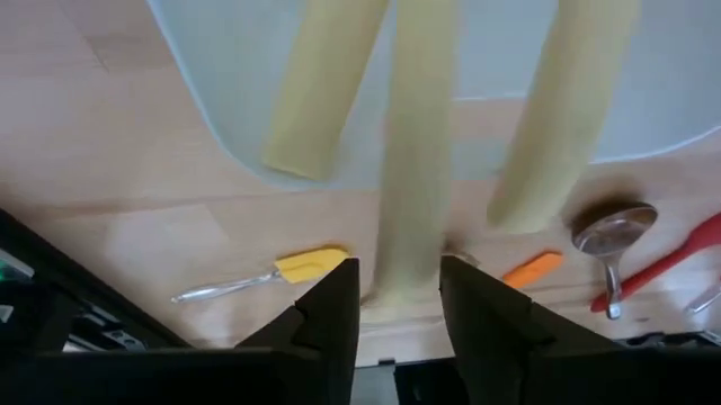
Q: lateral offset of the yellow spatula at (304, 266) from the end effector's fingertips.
0.061 meters left

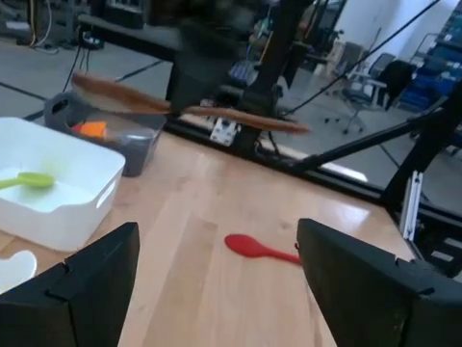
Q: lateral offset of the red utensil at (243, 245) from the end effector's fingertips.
0.073 meters right

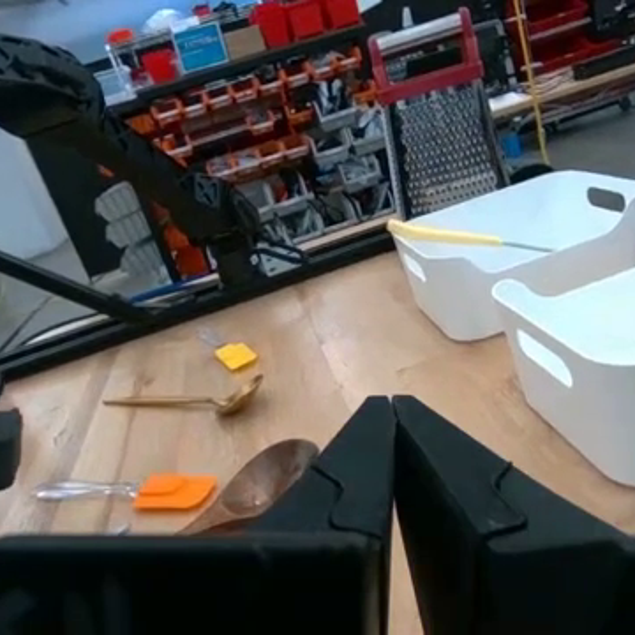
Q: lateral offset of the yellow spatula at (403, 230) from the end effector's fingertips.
0.055 meters right

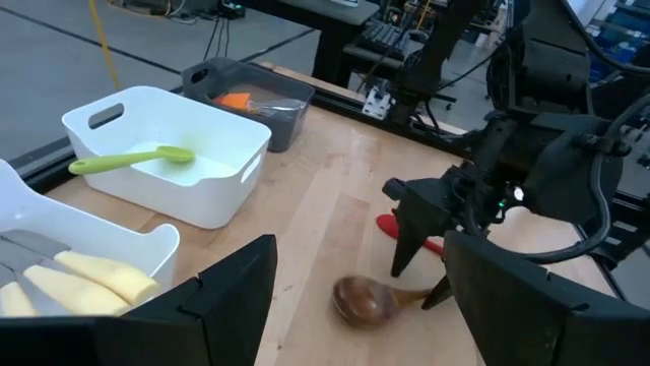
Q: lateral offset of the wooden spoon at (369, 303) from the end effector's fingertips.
0.030 meters right

